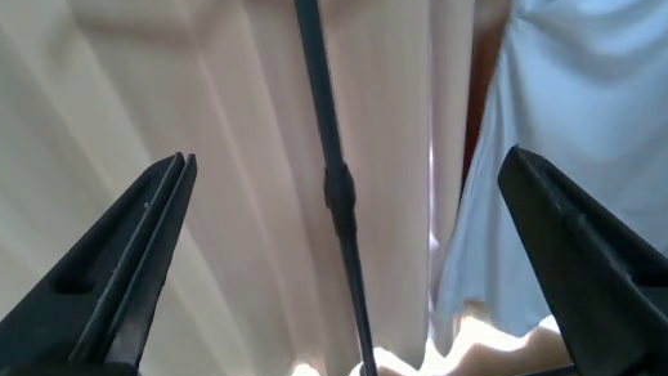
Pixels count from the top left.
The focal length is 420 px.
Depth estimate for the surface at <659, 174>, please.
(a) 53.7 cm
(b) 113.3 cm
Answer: a
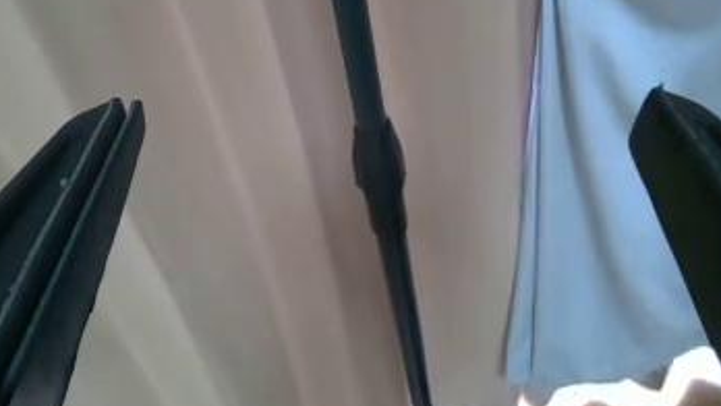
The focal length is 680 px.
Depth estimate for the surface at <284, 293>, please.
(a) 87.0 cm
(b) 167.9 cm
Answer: a
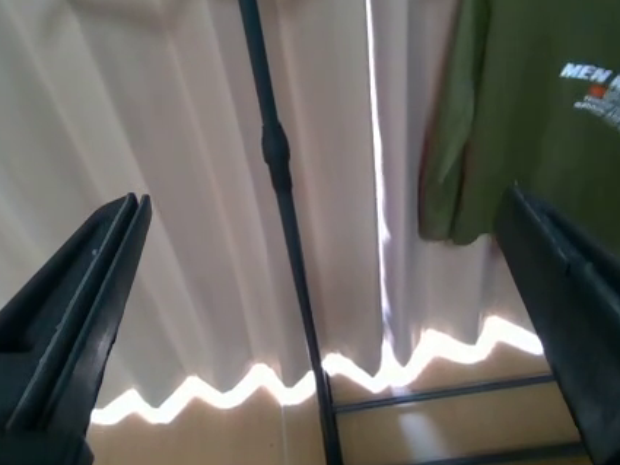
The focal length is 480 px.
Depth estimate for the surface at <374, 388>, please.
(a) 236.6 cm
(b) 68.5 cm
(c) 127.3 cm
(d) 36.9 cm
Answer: c
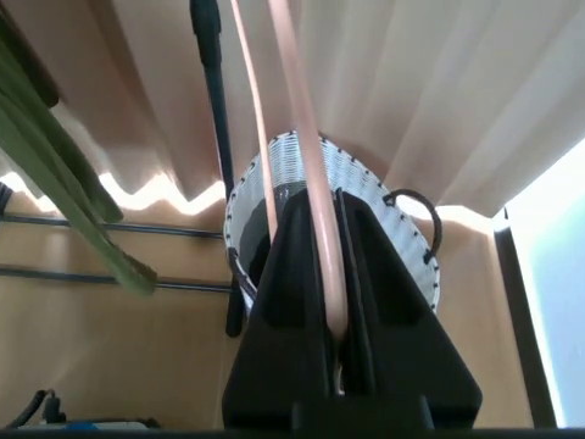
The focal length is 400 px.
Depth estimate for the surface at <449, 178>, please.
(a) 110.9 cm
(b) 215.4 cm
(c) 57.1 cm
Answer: a
